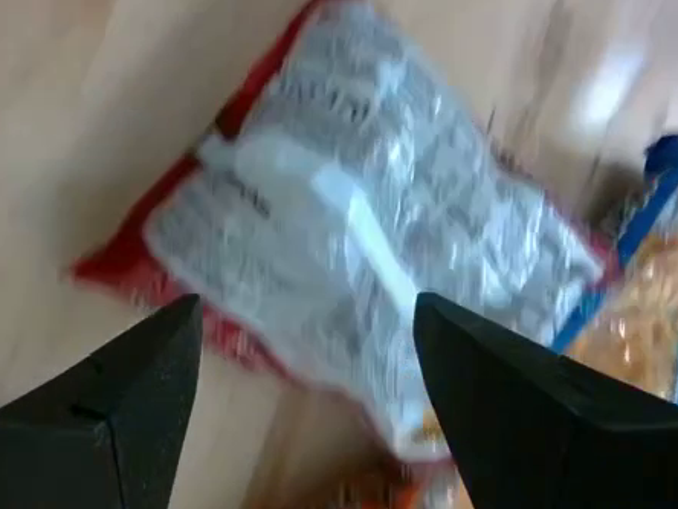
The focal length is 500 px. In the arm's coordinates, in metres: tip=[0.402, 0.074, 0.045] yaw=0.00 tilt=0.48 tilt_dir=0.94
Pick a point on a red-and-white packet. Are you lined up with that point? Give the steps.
Red-and-white packet: at (367, 254)
Where the gripper would land: (311, 316)
Offset right in the image ≈ 0.014 m
Offset up in the image ≈ 0.014 m
Image right, in the arm's axes = (cos(yaw), sin(yaw)) = (cos(0.00), sin(0.00)) = (1.000, 0.000)
Image up, in the arm's axes = (-sin(yaw), cos(yaw)) = (0.000, 1.000)
Move = offset right × image right + offset up × image up = 0.014 × (1.000, 0.000) + 0.014 × (0.000, 1.000) = (0.014, 0.014) m
New position = tip + move = (0.402, 0.074) + (0.014, 0.014) = (0.416, 0.088) m
Distance to move = √(0.014² + 0.014²) = 0.01980 m
Lined up (within 0.02 m)? 0.01980 < 0.02, so yes
